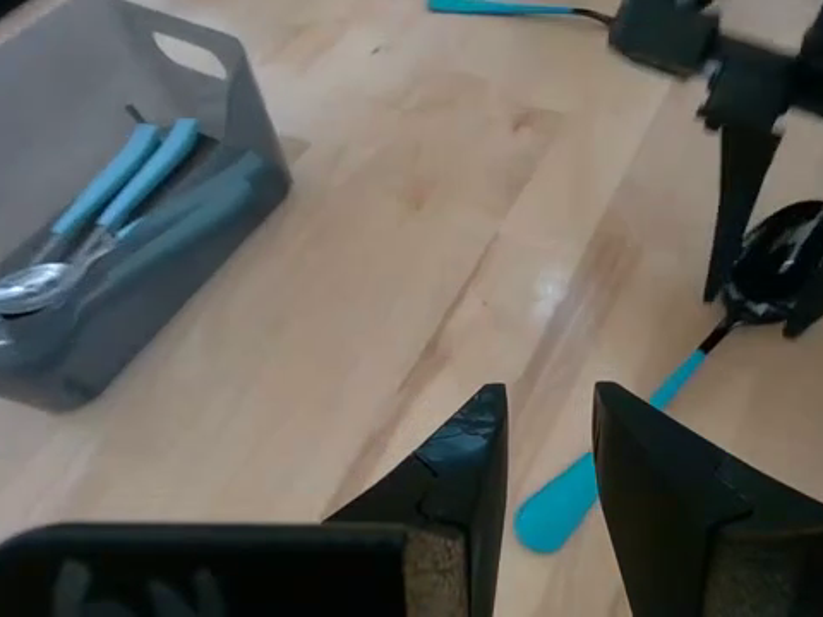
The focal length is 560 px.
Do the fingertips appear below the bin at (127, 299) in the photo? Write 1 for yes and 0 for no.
1
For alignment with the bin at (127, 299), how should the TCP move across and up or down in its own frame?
7.8 inches left / 1.4 inches down
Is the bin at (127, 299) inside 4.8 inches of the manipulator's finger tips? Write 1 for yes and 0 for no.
0
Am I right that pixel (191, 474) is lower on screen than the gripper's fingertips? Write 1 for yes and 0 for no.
1
